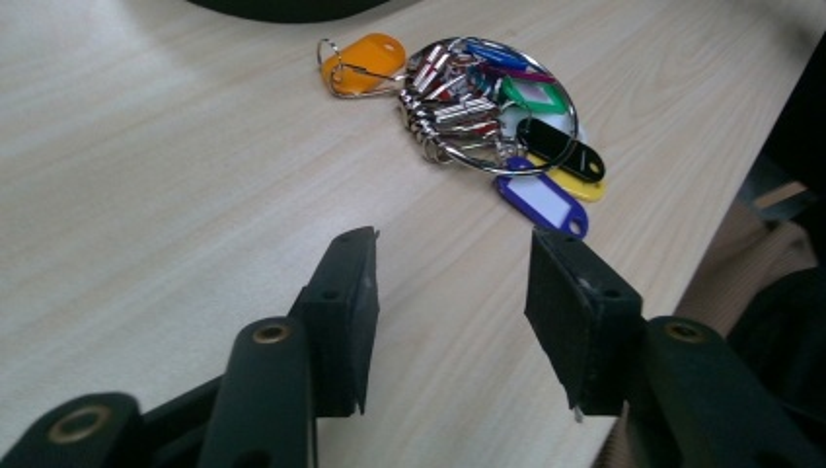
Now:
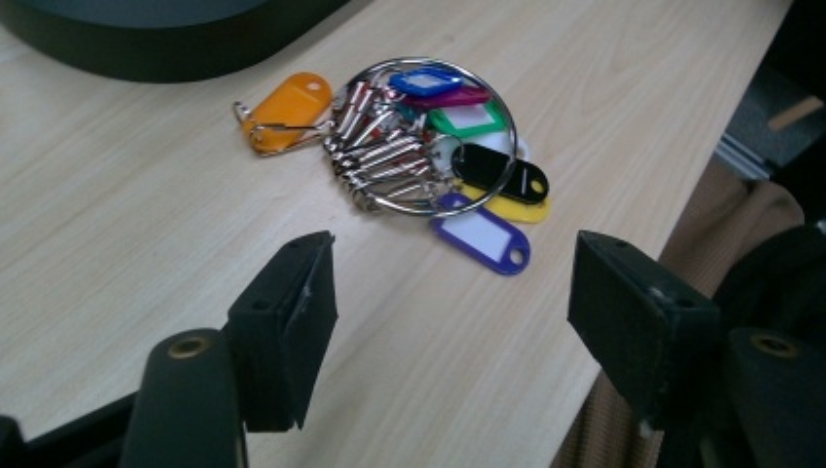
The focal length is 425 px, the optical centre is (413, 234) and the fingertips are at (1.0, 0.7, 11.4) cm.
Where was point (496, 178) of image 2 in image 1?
[558, 153]
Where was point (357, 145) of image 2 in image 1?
[432, 99]
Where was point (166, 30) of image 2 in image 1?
out of view
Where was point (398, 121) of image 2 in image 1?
[468, 88]
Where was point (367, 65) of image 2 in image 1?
[438, 39]
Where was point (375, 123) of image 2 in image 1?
[447, 85]
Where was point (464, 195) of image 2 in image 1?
[529, 161]
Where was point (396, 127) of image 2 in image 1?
[466, 92]
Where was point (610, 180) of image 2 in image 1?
[659, 176]
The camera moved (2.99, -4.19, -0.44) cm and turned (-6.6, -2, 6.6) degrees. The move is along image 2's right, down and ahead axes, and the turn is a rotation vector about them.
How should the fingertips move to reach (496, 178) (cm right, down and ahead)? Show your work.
Same point in image 1: (558, 153)
Lens distortion: small
Without the rotation = (558, 153) rotated by (6.6, 2, -6.6) degrees = (566, 82)
Shift in y = 82 - 178 = -96 px
Pixels from centre = 82 - 234 = -152 px
Depth = (focal length × move down - pixels from centre × move ahead) / shift = (425 × (-4.19) - (-152) × (-0.44)) / (-96) = (-1780.75 - 66.88) / (-96) = -1847.63 / (-96) = 19.2 cm
Right of the camera = (x - centre x) × depth / focal length = (496 - 413) × 19.2 / 425 = 3.7 cm
Down from the camera = (y - centre y) × depth / focal length = (178 - 234) × 19.2 / 425 = -2.5 cm
Offset = (right, down, depth) - fingertips = (3.7, -2.5, 19.2) - (1.0, 0.7, 11.4) = (2.7, -3.2, 7.8) cm
Is that point where the fingertips would close? no
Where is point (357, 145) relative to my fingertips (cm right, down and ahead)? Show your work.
Same point in image 1: (432, 99)
Lens distortion: small
Without the rotation = (432, 99) rotated by (6.6, 2, -6.6) degrees = (429, 40)
Shift in y = 40 - 145 = -105 px
Pixels from centre = 40 - 234 = -194 px
Depth = (focal length × move down - pixels from centre × move ahead) / shift = (425 × (-4.19) - (-194) × (-0.44)) / (-105) = (-1780.75 - 85.36) / (-105) = -1866.11 / (-105) = 17.8 cm
Right of the camera = (x - centre x) × depth / focal length = (357 - 413) × 17.8 / 425 = -2.3 cm
Down from the camera = (y - centre y) × depth / focal length = (145 - 234) × 17.8 / 425 = -3.7 cm
Offset = (right, down, depth) - fingertips = (-2.3, -3.7, 17.8) - (1.0, 0.7, 11.4) = (-3.3, -4.4, 6.4) cm
Is that point where the fingertips would close? no
